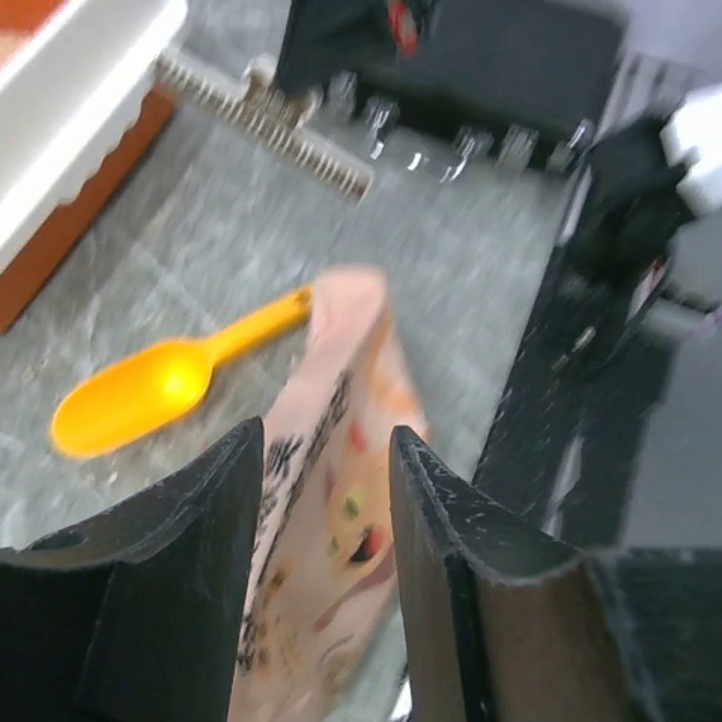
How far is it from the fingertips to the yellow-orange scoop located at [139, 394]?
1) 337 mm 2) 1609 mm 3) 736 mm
1) 337 mm
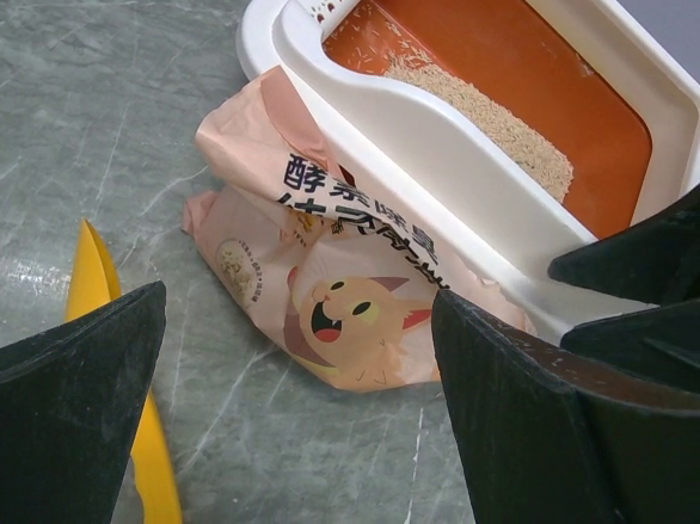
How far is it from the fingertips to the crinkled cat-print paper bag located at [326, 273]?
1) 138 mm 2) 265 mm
1) 138 mm
